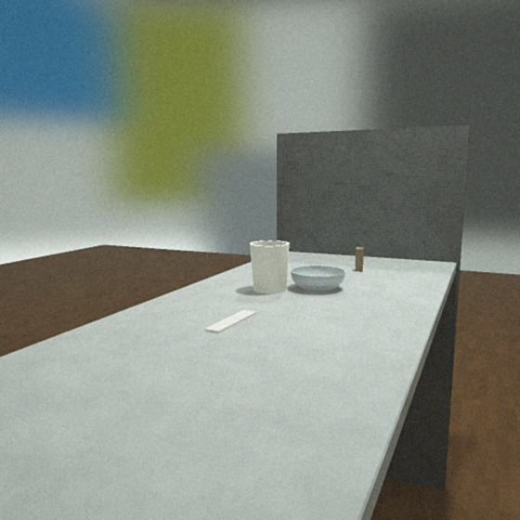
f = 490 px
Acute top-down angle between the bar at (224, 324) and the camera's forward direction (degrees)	29
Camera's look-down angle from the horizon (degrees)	10
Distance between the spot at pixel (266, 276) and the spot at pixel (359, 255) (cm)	33.7
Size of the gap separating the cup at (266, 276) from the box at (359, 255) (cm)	25.9
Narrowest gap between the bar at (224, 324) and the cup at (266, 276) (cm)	14.7
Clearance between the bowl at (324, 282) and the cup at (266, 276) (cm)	0.9
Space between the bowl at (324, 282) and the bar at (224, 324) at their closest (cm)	18.4
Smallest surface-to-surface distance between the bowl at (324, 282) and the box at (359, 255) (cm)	15.9
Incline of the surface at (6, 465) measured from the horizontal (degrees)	0
